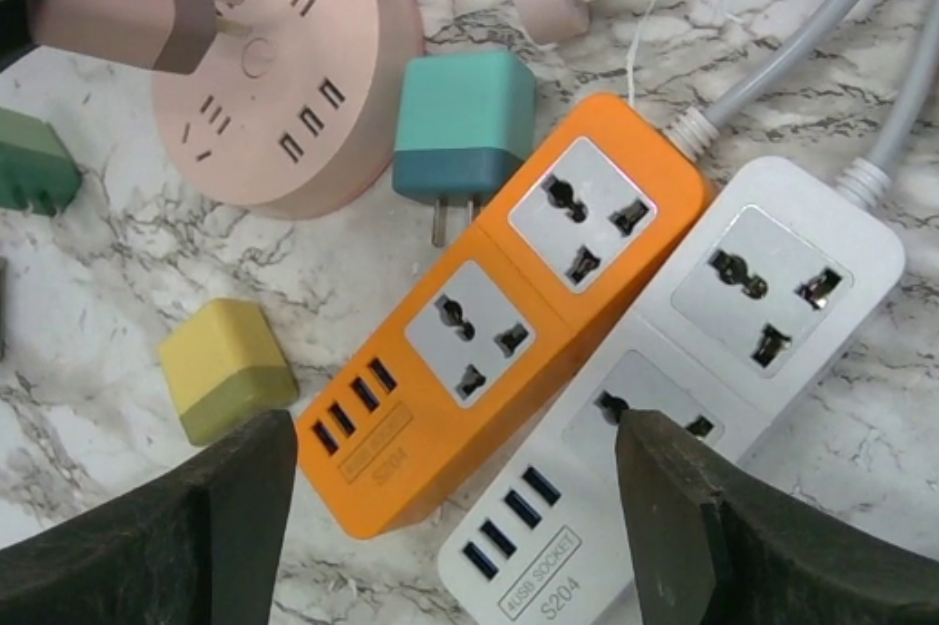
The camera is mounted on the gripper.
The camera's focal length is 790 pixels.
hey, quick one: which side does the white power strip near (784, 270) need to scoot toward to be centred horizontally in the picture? Left
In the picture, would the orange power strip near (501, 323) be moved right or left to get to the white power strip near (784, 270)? Right
